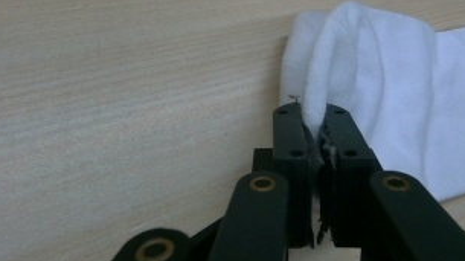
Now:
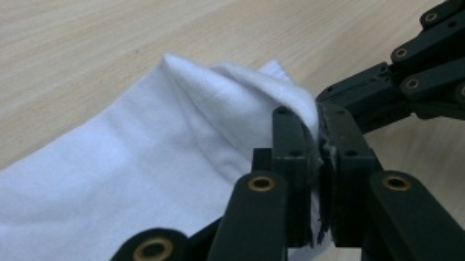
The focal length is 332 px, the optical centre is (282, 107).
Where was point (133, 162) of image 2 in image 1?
[442, 26]
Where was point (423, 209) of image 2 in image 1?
on the gripper
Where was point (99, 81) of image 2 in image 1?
out of view
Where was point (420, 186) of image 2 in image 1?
on the gripper
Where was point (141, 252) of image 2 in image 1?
on the gripper
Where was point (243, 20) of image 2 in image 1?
out of view
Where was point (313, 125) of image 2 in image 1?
on the gripper
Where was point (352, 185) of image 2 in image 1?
on the gripper
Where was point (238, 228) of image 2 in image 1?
on the gripper
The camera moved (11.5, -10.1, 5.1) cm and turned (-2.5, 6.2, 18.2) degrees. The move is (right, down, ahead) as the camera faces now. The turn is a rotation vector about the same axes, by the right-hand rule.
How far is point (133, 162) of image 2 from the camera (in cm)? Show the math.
Match in image 1: (442, 26)
Lens distortion: small
Without the rotation = (442, 26) rotated by (2.5, -6.2, -18.2) degrees = (368, -25)
Disparity in x = 368 - 133 = 235 px
Pixels from centre = 368 - 282 = 86 px
Depth = (focal length * move right - pixels from centre * move ahead) / disparity = (332 * 11.5 - 86 * 5.1) / 235 = (3818 - 438.6) / 235 = 3379.4 / 235 = 14.4 cm
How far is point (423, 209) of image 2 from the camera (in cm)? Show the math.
Match in image 1: it moves with the camera, so can't triangulate
Depth by eye ~ 6.1 cm
